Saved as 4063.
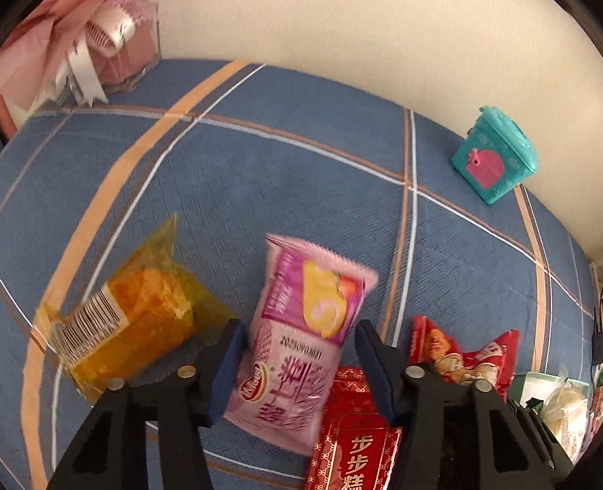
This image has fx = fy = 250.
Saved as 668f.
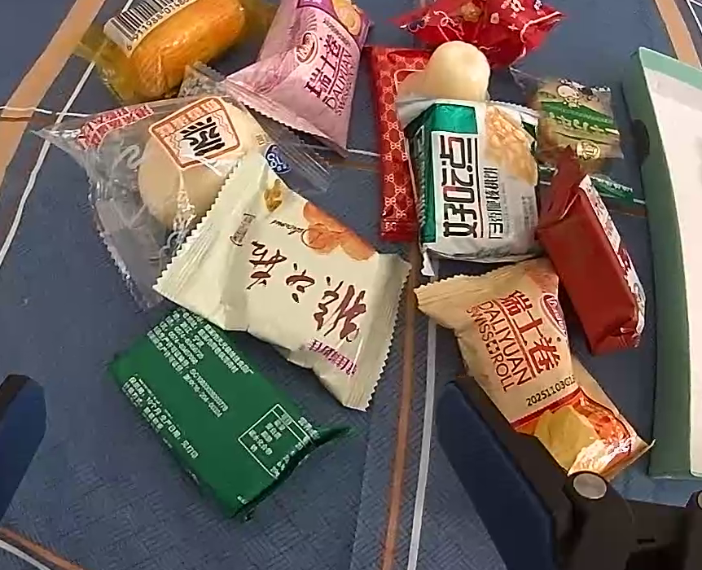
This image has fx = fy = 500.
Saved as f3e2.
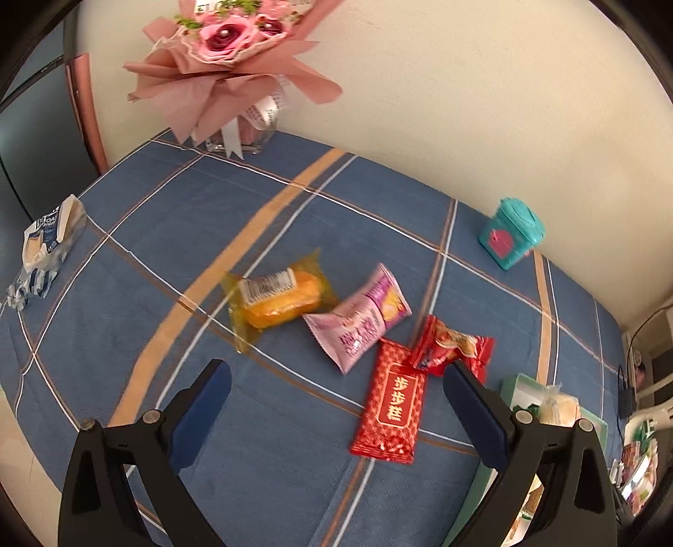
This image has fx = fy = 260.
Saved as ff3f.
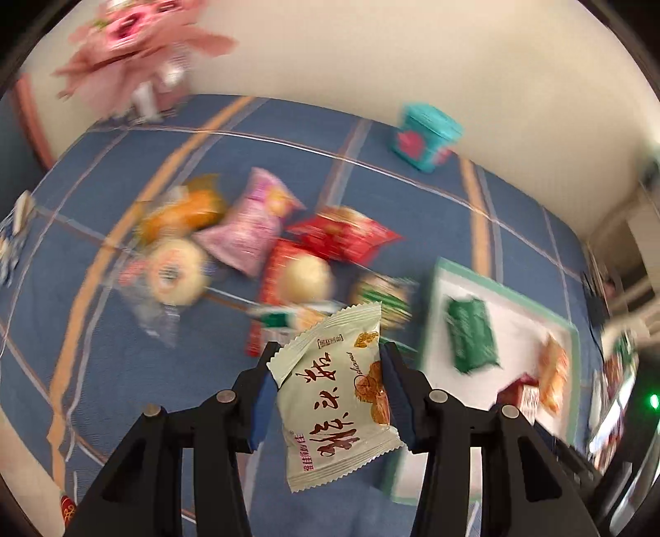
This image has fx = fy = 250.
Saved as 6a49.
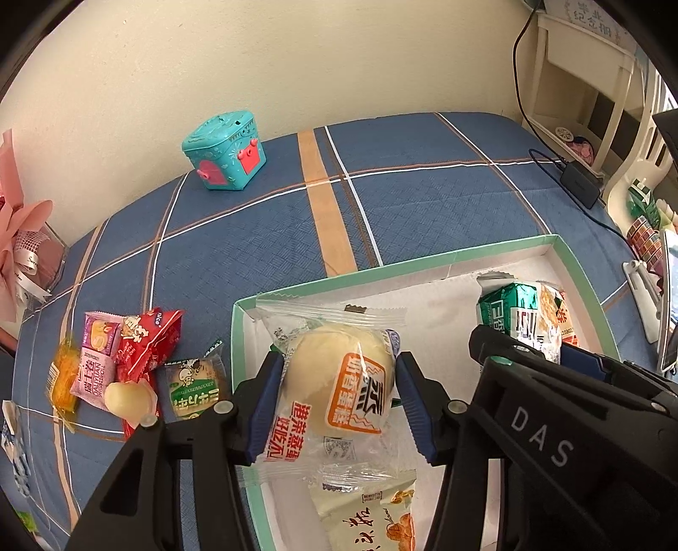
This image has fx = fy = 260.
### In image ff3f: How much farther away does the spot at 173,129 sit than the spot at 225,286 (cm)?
8.6 cm.

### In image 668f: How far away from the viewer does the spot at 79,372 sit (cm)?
18.5 cm.

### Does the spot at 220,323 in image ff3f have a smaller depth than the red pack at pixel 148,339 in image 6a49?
Nope.

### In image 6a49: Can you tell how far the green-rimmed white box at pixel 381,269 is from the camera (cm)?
18.3 cm.

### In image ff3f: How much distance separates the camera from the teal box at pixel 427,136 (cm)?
29.3 cm.

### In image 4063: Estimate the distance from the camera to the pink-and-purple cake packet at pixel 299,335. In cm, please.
9.8 cm.

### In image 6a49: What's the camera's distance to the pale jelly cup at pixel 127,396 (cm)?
14.3 cm.

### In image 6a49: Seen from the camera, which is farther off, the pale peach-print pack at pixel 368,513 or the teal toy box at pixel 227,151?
The teal toy box.

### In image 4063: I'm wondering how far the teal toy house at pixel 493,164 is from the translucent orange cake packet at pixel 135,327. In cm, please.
31.3 cm.

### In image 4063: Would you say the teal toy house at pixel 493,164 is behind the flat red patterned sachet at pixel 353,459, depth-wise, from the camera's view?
Yep.

